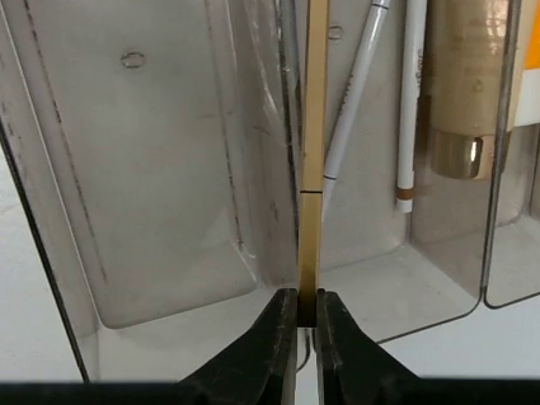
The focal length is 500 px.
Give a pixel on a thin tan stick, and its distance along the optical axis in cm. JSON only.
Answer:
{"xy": [317, 113], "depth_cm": 13.0}

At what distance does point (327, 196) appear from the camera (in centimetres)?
22.7

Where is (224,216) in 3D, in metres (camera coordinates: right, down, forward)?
(-0.020, 0.006, 0.220)

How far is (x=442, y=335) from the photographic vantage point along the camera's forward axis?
300mm

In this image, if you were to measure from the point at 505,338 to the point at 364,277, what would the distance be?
0.148 meters

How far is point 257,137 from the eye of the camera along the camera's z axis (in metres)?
0.212

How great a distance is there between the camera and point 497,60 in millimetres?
184

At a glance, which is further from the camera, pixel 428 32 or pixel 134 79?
pixel 428 32

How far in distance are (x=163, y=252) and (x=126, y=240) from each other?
0.016 meters

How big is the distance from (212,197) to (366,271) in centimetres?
8.6

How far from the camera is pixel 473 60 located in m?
0.190

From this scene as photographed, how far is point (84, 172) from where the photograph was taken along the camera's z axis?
0.641ft

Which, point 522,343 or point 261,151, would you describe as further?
point 522,343

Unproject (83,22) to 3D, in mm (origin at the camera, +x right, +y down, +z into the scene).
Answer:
(-63, -61, 177)

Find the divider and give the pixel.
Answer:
(281, 177)

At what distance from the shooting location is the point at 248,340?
9.7 cm

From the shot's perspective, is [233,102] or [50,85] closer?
[50,85]

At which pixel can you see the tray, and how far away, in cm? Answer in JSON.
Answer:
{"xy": [158, 151], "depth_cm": 20.1}

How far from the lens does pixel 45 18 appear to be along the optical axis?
0.173 meters

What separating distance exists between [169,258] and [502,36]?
0.520 feet
